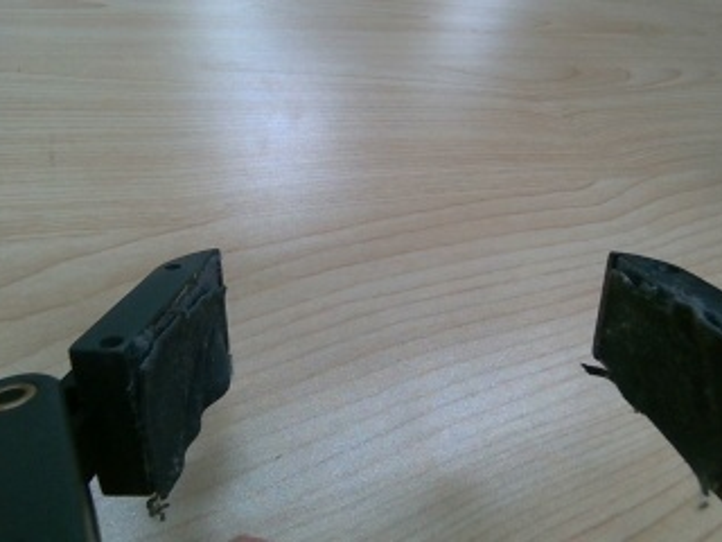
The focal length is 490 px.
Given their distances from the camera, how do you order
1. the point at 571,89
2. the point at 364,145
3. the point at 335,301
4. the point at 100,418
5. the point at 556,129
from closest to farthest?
1. the point at 100,418
2. the point at 335,301
3. the point at 364,145
4. the point at 556,129
5. the point at 571,89

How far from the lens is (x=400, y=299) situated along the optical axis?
14.9 centimetres

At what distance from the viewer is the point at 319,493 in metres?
0.109

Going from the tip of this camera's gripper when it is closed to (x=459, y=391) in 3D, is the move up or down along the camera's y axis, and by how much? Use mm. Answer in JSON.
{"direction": "down", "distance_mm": 25}

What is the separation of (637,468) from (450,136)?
143 millimetres

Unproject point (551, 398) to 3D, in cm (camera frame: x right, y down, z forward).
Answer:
(5.4, 3.6, 13.7)

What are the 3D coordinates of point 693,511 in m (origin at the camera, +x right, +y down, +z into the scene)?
(0.085, 0.062, 0.124)

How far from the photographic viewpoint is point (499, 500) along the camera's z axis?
0.380 ft

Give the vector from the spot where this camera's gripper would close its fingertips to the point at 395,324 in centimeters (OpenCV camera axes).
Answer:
(0.0, 0.8, 2.9)

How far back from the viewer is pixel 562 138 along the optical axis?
0.761 feet

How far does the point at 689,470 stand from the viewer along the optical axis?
0.132 metres

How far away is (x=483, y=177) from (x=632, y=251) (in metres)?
0.064

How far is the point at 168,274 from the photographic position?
0.281 feet

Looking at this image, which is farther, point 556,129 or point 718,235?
point 556,129

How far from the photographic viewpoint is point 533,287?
0.164m

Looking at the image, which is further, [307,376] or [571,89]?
[571,89]

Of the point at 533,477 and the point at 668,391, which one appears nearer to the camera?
the point at 668,391

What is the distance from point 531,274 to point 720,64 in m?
0.311

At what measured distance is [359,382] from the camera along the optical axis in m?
0.128

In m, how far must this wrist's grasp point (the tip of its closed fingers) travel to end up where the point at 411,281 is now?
0.042

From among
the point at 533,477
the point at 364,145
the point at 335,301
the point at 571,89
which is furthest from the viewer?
the point at 571,89

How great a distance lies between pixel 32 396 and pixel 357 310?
0.092 meters

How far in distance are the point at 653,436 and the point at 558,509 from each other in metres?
0.041

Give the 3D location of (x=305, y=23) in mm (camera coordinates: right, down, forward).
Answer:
(-28, -128, 253)

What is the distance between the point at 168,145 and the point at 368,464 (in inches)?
4.97

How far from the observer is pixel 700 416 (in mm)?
72

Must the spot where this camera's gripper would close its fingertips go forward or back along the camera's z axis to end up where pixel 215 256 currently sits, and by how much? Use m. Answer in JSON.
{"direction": "back", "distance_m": 0.019}
